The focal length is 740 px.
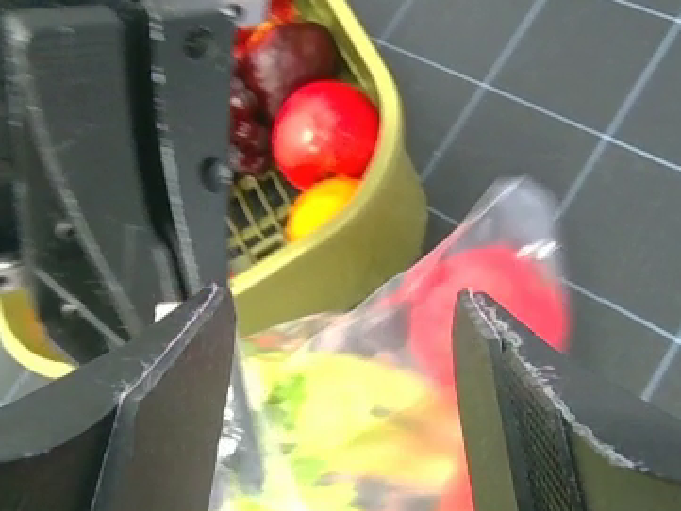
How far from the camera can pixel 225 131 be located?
7.24 inches

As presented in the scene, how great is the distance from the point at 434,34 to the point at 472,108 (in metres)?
0.079

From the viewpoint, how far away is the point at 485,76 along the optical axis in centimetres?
57.1

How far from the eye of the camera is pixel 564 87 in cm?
54.6

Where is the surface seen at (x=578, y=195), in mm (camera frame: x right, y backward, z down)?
(168, -517, -43)

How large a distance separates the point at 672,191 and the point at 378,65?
23.2 centimetres

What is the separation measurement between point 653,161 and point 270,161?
278 mm

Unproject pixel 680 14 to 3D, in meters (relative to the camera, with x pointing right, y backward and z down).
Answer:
(0.252, -0.532, -0.179)

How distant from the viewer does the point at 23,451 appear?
67mm

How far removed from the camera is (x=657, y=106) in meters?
0.517

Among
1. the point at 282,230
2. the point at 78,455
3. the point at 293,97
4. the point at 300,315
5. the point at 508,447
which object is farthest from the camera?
the point at 282,230

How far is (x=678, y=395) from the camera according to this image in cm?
45.6

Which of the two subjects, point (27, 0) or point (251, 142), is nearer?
point (27, 0)

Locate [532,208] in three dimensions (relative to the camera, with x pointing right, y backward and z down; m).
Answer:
(0.134, -0.513, -0.033)

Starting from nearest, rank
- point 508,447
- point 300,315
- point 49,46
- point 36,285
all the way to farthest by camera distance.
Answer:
1. point 508,447
2. point 49,46
3. point 36,285
4. point 300,315

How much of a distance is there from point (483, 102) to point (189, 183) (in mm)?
424

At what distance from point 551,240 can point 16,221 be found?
0.379 metres

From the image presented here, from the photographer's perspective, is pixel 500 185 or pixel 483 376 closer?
pixel 483 376

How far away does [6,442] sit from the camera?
7.0 cm

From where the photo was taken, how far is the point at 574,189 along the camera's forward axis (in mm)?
519

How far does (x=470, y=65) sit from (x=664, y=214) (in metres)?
0.190

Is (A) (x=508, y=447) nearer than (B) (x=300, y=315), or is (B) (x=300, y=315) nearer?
(A) (x=508, y=447)

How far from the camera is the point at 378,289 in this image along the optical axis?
47.4 centimetres
